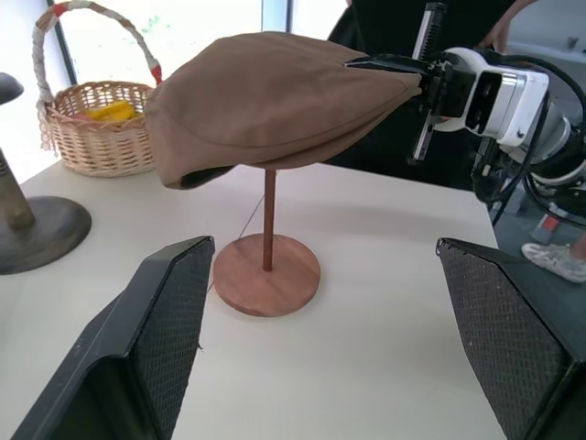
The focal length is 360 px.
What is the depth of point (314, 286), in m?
0.44
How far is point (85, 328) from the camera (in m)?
0.06
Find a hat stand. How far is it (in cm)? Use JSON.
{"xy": [267, 272], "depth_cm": 44.9}
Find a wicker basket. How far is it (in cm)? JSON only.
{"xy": [94, 147], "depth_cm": 56.1}
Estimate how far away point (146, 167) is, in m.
0.61
